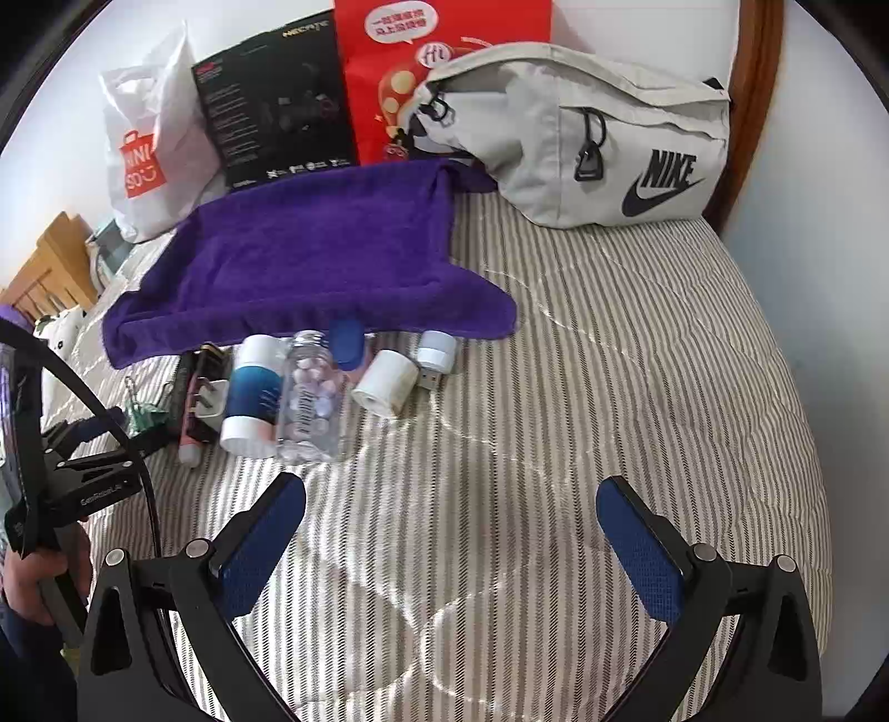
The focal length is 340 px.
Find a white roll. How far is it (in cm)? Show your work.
Position in the image: (387, 382)
Edge pixels: (370, 411), (402, 355)
Apparent span = sqrt((402 - 370)^2 + (411 - 355)^2) = 64 px
Actual span ≈ 3.9 cm
Depth = focal length * actual span / apparent span = 340 * 3.9 / 64 = 20.7 cm
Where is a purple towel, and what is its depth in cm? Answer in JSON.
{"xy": [304, 251], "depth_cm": 28.5}
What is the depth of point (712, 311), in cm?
24.8
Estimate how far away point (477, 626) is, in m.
0.140
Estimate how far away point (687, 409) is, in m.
0.199
